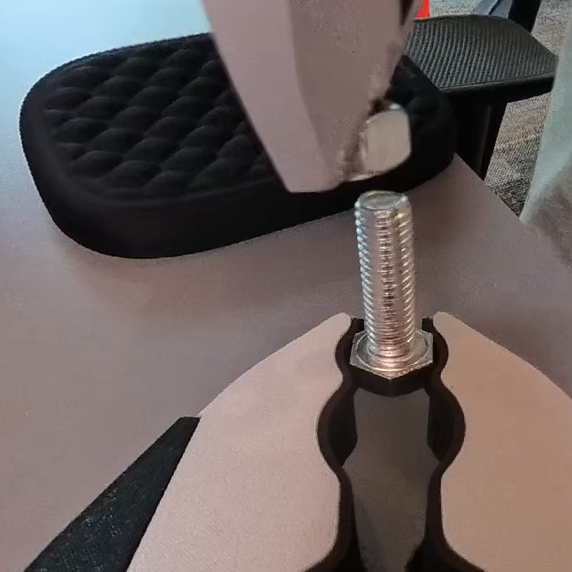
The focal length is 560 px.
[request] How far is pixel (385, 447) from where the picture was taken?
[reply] ~172 mm
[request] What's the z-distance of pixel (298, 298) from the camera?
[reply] ~216 mm
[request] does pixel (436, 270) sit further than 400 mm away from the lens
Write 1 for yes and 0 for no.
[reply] 0
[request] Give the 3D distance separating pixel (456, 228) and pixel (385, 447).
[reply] ~110 mm
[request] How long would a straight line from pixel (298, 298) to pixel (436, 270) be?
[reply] ~57 mm
